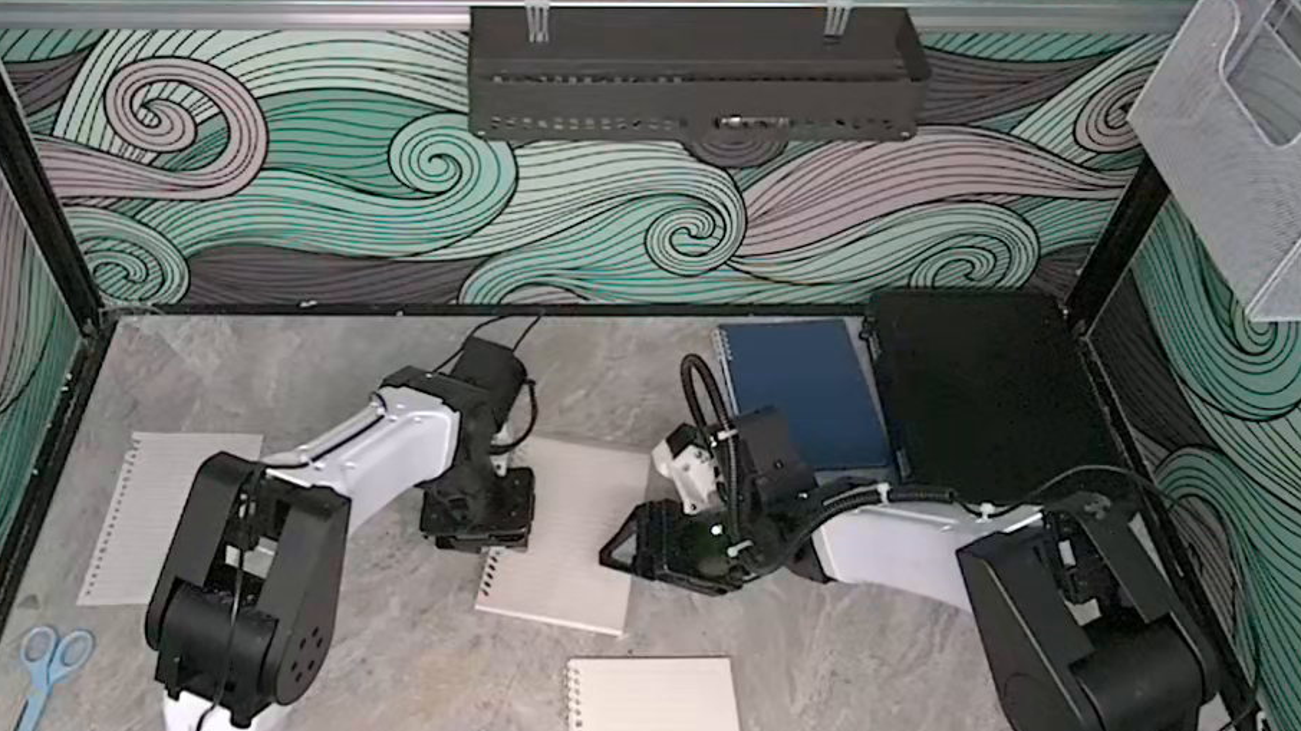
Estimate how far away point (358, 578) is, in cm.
100.9
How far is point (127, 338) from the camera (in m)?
1.210
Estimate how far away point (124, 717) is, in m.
0.916
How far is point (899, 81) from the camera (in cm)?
95.4
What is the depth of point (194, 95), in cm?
106.3
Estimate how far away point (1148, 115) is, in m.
1.001
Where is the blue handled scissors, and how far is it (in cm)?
(50, 655), 94.4 cm
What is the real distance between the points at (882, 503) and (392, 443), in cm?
32.7
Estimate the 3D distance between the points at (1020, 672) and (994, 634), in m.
0.023
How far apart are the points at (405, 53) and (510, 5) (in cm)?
13.2
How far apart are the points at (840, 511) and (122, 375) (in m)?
0.828
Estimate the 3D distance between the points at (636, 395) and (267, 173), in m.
0.471
